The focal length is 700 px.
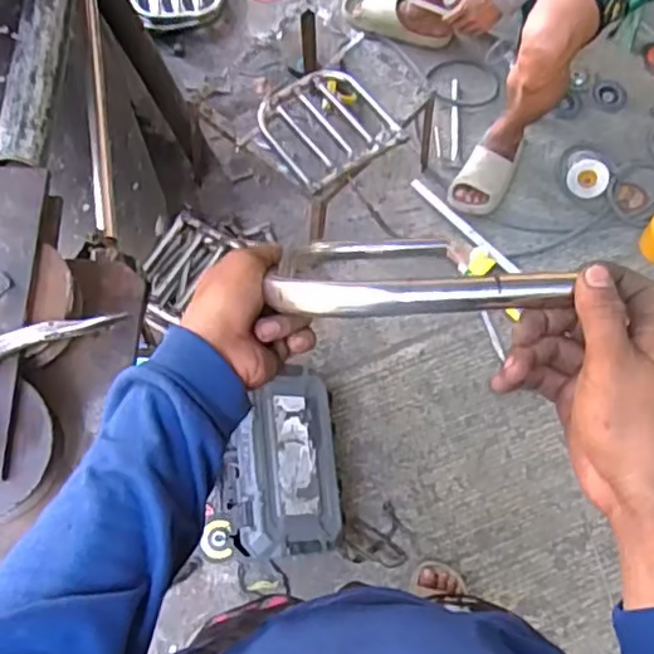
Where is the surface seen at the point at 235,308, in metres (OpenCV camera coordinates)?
(-0.058, -0.011, 0.452)

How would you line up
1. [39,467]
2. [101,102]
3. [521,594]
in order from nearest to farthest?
[39,467] < [101,102] < [521,594]

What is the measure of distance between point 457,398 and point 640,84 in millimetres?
1032

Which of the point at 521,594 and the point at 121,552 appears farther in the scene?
the point at 521,594

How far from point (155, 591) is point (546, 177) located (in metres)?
1.636

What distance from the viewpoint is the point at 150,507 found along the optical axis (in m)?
0.396

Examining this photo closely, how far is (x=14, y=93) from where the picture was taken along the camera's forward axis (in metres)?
0.680

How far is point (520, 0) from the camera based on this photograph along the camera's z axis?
4.854 ft

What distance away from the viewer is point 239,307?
45.4 cm

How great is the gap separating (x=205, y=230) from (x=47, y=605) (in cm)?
132.4

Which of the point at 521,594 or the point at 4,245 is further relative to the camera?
the point at 521,594

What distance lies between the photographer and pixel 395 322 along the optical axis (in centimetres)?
163.9

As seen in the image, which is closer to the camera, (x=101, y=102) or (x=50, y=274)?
(x=50, y=274)

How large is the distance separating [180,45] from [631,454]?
1.833 meters

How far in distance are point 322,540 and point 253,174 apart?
921 mm

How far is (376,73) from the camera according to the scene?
1864 mm

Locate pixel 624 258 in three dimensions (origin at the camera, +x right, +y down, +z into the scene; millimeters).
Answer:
(737, -167, 1739)

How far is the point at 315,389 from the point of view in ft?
4.758

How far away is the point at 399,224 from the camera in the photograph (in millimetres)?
1757

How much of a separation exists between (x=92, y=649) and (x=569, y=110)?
71.77 inches

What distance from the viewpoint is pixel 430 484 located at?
1508mm

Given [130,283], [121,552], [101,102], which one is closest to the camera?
[121,552]

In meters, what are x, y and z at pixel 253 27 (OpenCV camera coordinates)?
(-0.189, -0.770, 1.874)
